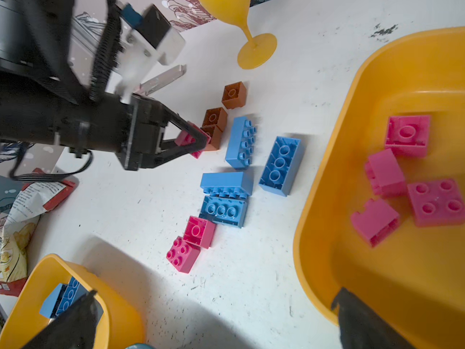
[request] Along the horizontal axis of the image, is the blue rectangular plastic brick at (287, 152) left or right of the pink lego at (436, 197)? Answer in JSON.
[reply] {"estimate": "left"}
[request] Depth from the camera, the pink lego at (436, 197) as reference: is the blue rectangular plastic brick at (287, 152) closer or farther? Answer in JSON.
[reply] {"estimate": "farther"}
